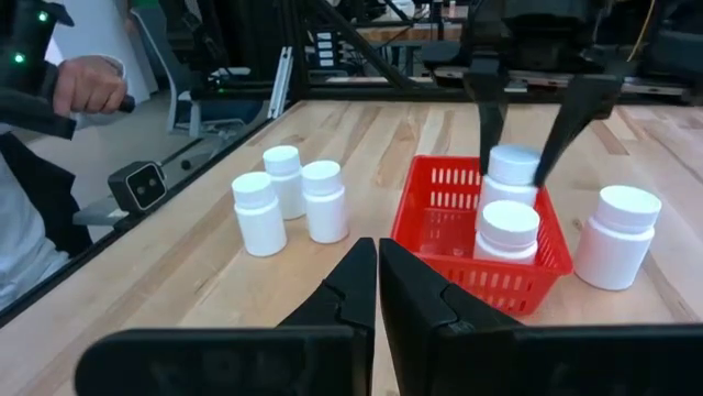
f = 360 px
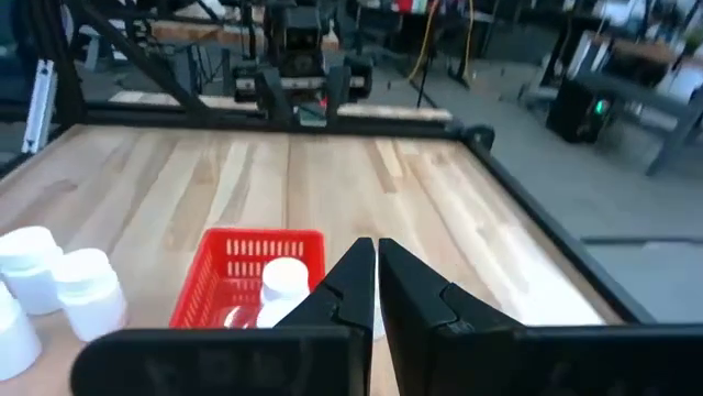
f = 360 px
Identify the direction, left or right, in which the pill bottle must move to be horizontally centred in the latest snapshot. right
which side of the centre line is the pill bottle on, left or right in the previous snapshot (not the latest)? right
